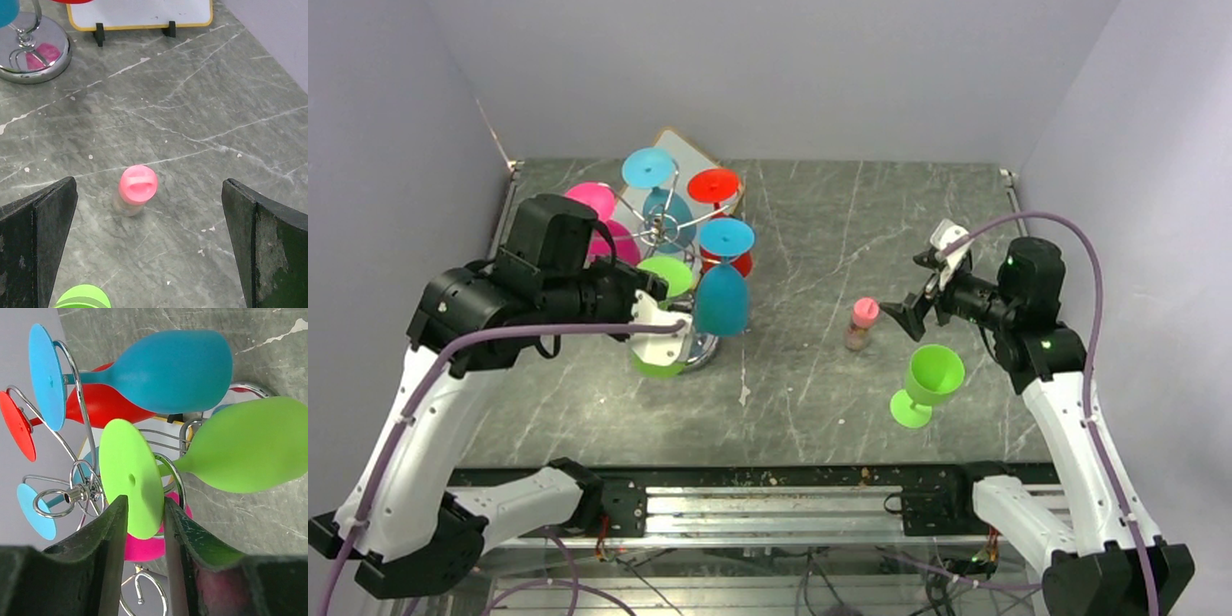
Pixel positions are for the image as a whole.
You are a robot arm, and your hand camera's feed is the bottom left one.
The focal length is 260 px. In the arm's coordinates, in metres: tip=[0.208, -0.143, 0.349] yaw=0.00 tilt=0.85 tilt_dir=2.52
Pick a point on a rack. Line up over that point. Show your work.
Rack: pixel (69, 498)
Going straight down, the gripper lands at: (150, 502)
Gap right in the image: about -0.098 m
Gap up in the image: about -0.036 m
Image right, in the arm's axes = (cos(yaw), sin(yaw)) = (cos(0.00), sin(0.00)) = (1.000, 0.000)
Image up, in the arm's axes = (-sin(yaw), cos(yaw)) = (0.000, 1.000)
Move = gap right * image right + gap up * image up = -0.098 * (1.000, 0.000) + (-0.036) * (0.000, 1.000) = (-0.098, -0.036) m
New position = tip + move = (0.208, -0.143) + (-0.098, -0.036) = (0.110, -0.179) m
Distance to move = sqrt((-0.098)^2 + (-0.036)^2) = 0.104 m
Lined up before the move (within 0.02 m)? 0.104 >= 0.02, so no
